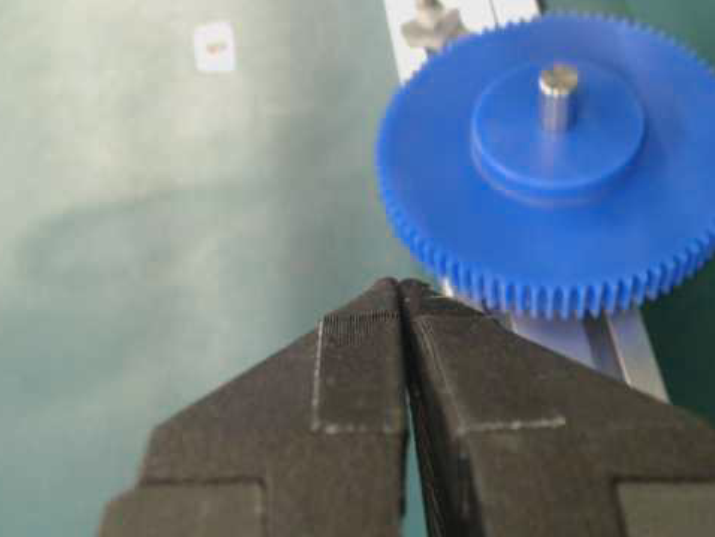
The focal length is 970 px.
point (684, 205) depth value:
0.303 m
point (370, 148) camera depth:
0.401 m
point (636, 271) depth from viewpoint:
0.293 m
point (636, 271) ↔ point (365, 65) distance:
0.180 m
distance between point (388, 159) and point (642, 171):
0.083 m
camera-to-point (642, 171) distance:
0.313 m
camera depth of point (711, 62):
0.400 m
